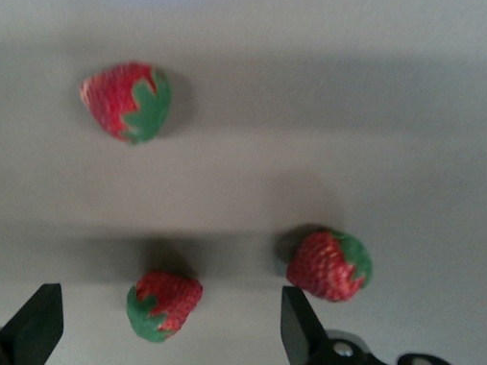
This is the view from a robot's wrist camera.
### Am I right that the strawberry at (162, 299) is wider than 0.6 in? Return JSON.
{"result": true}

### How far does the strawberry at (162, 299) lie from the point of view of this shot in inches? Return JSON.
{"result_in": 6.7}

